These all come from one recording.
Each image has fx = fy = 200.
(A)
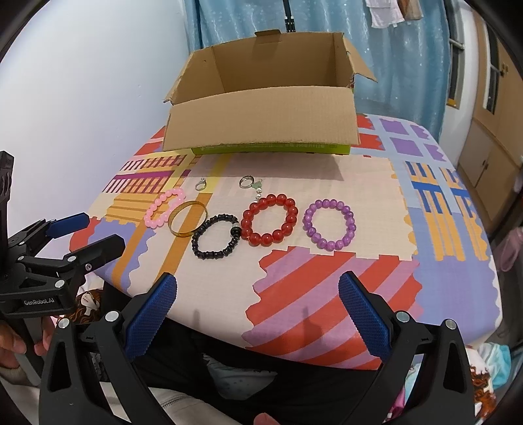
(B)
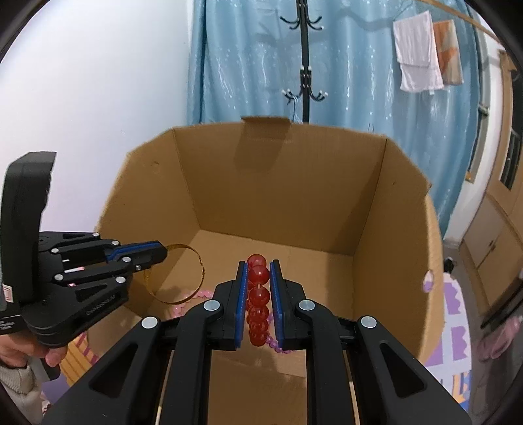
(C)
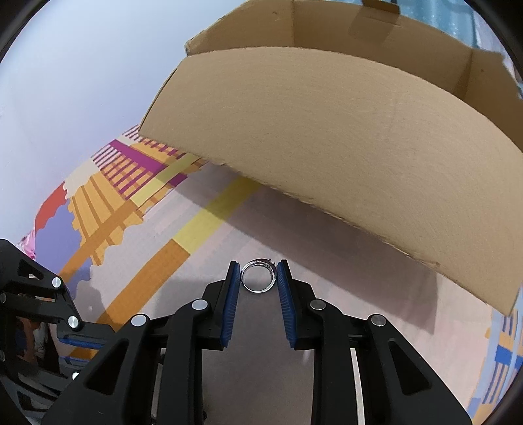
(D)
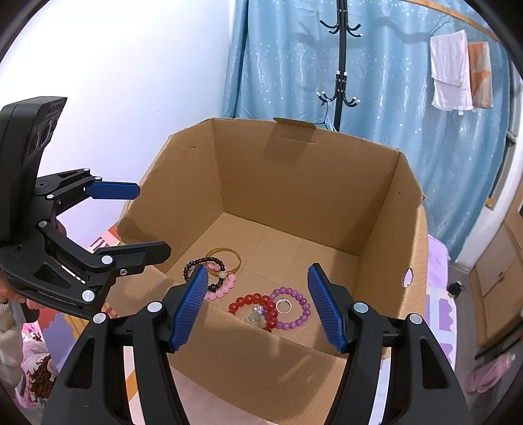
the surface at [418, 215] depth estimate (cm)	13
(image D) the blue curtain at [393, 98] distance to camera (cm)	73
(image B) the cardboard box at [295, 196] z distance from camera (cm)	29
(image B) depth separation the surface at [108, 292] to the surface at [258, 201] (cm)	22
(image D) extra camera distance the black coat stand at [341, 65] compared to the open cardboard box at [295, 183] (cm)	30
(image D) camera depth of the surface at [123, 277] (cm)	20
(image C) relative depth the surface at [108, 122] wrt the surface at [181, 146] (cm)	26
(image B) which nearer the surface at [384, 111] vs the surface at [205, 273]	surface at [205, 273]
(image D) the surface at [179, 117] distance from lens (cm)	96
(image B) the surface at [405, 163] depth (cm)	15
